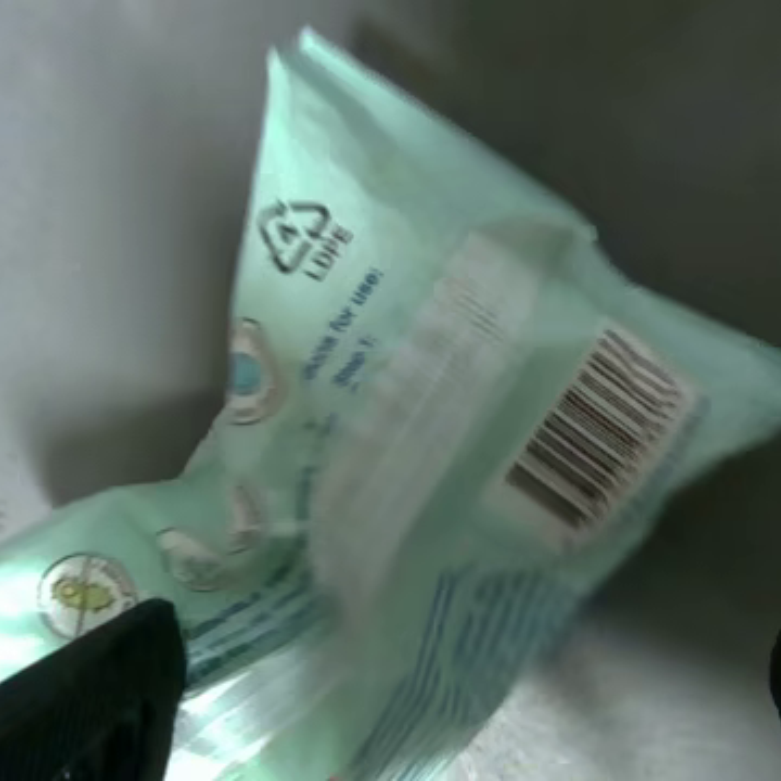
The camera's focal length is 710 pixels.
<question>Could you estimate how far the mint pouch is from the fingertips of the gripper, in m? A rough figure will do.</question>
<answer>0.03m</answer>
